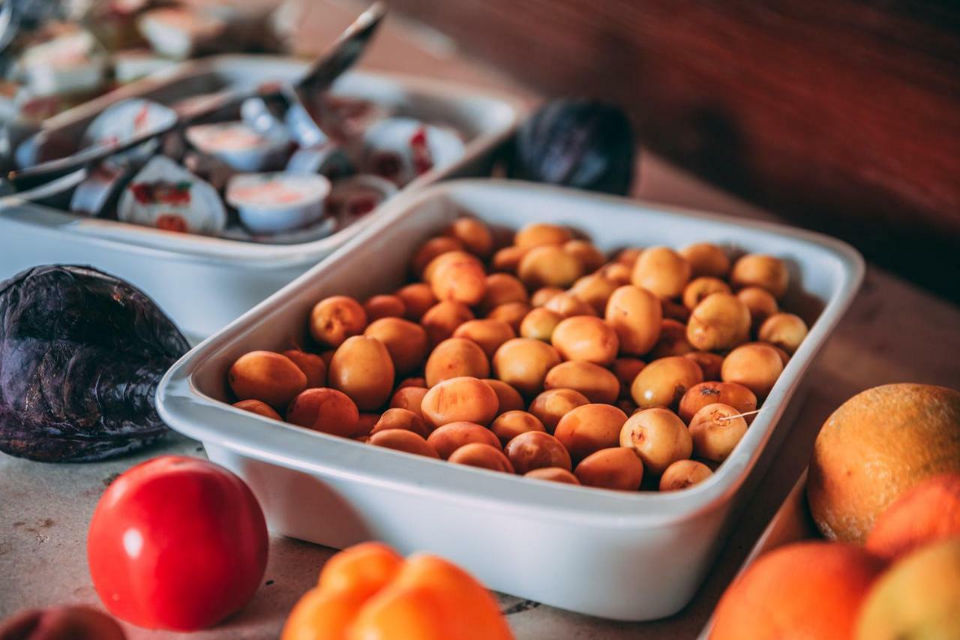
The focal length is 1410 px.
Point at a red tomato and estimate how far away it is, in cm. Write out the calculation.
Position in the image: (177, 544)
Edges: (90, 573), (261, 517)
Span in pixels = √((261 − 90)² + (573 − 517)²) = 180 px
Physical span ≈ 7.4 cm
Depth = focal length × physical span ÷ span in pixels = 1410 × 7.4 ÷ 180 = 58.0 cm
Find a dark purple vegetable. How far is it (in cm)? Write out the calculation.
Position in the image: (576, 147)
Edges: (517, 142), (636, 151)
Span in pixels = √((636 − 517)² + (151 − 142)²) = 119 px
Physical span ≈ 7.9 cm
Depth = focal length × physical span ÷ span in pixels = 1410 × 7.9 ÷ 119 = 93.6 cm
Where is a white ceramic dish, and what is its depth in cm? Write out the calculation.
Position in the image: (483, 502)
Edges: (171, 425), (785, 406)
Span in pixels = √((785 − 171)² + (425 − 406)²) = 614 px
Physical span ≈ 26.1 cm
Depth = focal length × physical span ÷ span in pixels = 1410 × 26.1 ÷ 614 = 59.9 cm
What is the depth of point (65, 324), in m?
0.662
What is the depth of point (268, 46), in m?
1.179
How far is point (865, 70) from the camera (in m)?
0.906
